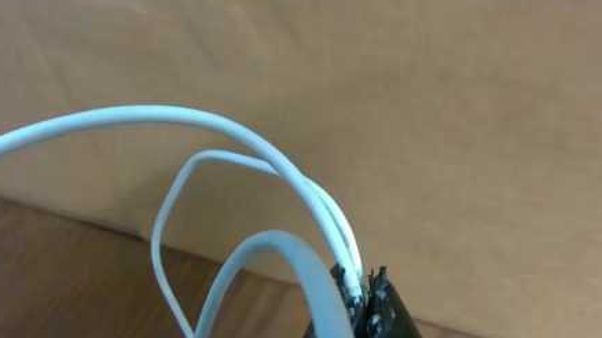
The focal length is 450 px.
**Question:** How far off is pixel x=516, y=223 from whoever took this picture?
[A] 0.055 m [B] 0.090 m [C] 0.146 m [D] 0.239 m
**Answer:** C

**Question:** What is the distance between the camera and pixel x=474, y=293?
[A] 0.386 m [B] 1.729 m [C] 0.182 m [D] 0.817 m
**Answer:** C

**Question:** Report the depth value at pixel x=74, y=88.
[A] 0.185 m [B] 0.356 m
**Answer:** A

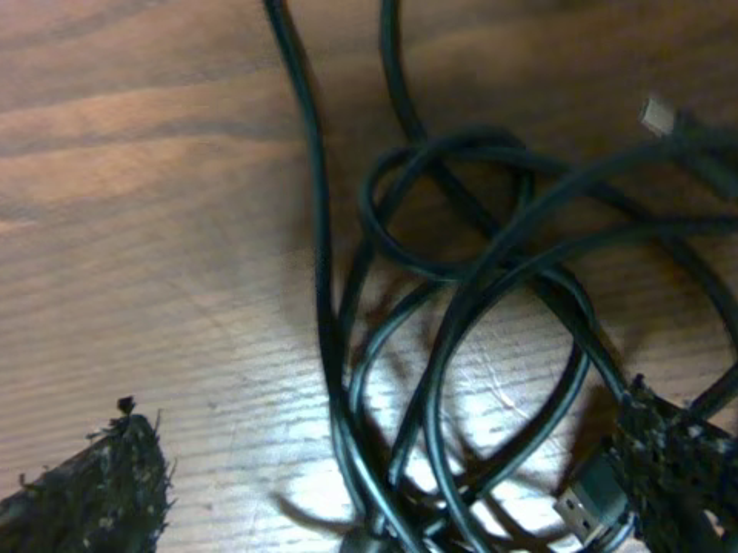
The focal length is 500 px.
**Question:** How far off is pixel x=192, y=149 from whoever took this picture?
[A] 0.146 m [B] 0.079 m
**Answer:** A

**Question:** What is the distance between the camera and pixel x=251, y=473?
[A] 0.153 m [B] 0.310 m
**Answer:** A

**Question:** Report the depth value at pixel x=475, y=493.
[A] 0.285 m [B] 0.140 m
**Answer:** B

